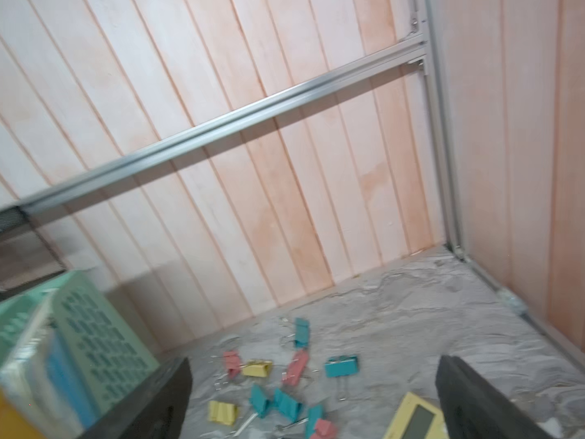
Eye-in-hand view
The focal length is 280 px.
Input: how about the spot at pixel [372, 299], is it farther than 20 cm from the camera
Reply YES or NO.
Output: YES
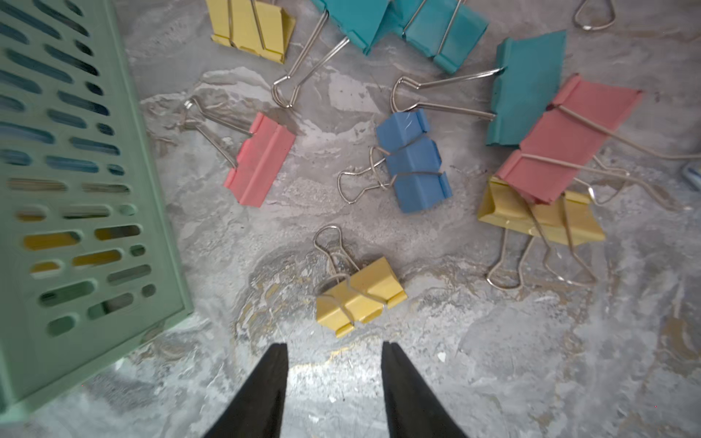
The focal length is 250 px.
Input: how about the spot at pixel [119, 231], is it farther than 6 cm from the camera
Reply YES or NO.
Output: YES
